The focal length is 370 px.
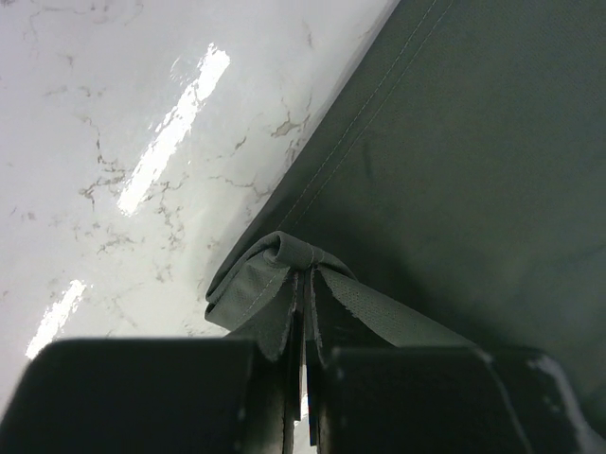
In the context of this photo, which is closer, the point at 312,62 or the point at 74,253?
the point at 312,62

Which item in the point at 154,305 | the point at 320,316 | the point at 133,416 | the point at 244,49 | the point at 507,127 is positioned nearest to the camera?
the point at 133,416

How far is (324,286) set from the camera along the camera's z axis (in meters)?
0.12

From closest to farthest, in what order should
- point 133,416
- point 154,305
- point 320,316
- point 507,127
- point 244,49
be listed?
point 133,416 → point 320,316 → point 244,49 → point 507,127 → point 154,305

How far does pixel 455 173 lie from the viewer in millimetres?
188

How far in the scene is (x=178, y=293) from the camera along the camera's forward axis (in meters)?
0.20

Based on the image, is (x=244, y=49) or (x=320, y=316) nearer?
(x=320, y=316)

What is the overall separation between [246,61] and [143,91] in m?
0.05

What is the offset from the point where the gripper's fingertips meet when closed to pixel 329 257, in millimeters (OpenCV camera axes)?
(11, -6, 15)

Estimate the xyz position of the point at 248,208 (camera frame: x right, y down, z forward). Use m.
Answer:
(-0.030, -0.010, 0.187)

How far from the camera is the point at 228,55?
158 millimetres

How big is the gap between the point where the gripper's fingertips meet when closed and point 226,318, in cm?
6.7

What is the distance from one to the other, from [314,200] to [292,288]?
3.04 inches

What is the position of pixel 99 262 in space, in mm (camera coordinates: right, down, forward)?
(-108, 17, 191)

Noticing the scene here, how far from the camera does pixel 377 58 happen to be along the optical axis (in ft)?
0.54

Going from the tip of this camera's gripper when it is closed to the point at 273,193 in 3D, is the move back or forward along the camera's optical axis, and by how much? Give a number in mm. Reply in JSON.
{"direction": "forward", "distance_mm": 35}

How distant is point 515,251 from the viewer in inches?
8.28

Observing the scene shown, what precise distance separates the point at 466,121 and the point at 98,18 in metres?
0.17

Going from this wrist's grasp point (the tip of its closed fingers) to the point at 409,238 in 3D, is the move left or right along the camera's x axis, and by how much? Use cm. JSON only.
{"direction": "right", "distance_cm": 5.6}

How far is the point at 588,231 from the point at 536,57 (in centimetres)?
10.4

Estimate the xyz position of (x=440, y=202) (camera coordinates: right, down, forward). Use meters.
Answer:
(0.069, -0.014, 0.194)

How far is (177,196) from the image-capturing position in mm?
181

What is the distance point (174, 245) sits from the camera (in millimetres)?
191

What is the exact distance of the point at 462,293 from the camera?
0.22m

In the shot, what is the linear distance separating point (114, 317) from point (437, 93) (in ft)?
0.67
